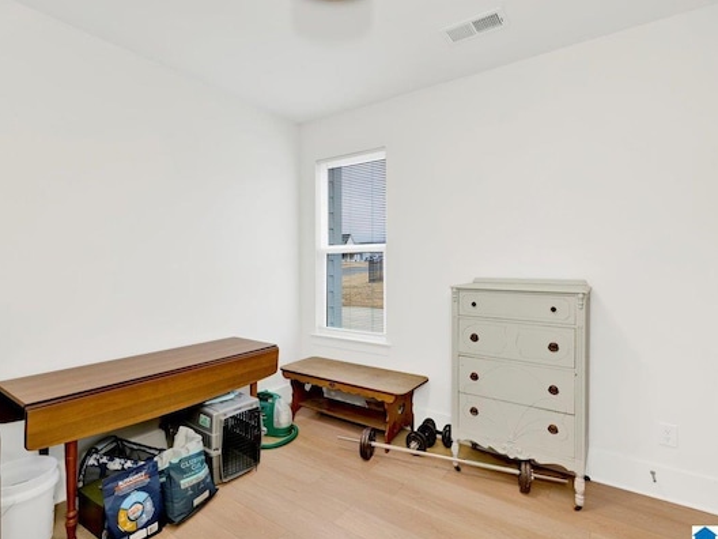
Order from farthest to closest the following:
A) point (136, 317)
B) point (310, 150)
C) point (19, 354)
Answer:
point (310, 150), point (136, 317), point (19, 354)

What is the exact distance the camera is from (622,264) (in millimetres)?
2420

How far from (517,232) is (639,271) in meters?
0.72

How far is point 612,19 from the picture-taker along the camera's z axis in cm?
227

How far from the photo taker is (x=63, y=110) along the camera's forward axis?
7.23ft

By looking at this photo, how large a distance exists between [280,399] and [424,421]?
43.9 inches

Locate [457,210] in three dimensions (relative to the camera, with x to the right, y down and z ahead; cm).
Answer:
(73, -44, 299)

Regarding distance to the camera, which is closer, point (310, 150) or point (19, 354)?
point (19, 354)

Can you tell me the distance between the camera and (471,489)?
2361mm

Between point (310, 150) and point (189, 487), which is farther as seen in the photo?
point (310, 150)

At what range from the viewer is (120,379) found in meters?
2.06

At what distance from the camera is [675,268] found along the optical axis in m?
2.29

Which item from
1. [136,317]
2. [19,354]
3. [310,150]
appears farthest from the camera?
[310,150]

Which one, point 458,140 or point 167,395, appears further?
point 458,140

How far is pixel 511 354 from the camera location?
7.92 feet

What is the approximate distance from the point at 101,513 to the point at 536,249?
9.40 feet

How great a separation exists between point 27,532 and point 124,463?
1.57ft

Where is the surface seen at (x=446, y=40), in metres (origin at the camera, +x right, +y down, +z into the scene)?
(0.53, -1.39, 2.43)

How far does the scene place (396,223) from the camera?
3273 mm

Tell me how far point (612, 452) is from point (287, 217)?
299 centimetres

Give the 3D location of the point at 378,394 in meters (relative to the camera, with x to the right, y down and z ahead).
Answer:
(0.14, 0.88, 2.83)

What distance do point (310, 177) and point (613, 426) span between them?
3005 millimetres

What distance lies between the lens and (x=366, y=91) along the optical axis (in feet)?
10.3
